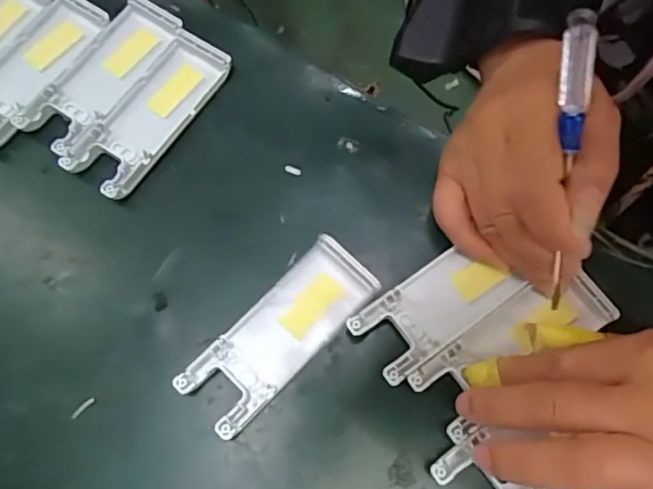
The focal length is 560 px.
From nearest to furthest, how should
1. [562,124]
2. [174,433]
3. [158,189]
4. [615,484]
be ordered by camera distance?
[615,484], [562,124], [174,433], [158,189]

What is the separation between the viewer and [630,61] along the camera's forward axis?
1.521 ft

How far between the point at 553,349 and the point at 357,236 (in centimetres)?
11.3

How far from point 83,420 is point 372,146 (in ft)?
0.680

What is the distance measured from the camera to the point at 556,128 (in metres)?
0.230

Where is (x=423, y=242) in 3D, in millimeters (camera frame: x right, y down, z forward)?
(52, -1, 298)

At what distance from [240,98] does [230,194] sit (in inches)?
2.33

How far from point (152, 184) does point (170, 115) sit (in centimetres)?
4.2

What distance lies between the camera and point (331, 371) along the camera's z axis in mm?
275

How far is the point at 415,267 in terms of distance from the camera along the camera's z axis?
0.955 feet

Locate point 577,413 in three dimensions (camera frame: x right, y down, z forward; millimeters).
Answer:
(98, 66, 213)

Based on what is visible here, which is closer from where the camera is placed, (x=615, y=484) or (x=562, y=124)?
(x=615, y=484)

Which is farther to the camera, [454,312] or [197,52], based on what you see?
[197,52]

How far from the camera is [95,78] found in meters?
0.330

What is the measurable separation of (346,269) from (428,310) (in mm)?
47

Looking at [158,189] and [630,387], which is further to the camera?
[158,189]

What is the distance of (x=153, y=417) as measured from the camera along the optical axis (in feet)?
0.883

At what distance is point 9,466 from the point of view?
0.855ft

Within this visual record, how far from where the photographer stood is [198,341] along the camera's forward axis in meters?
0.283

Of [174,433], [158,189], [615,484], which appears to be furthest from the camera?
[158,189]

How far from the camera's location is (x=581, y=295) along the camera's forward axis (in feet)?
0.919

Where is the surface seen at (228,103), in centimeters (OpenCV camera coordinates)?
(-5.7, -8.1, 32.4)

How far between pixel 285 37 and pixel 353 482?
1.137m
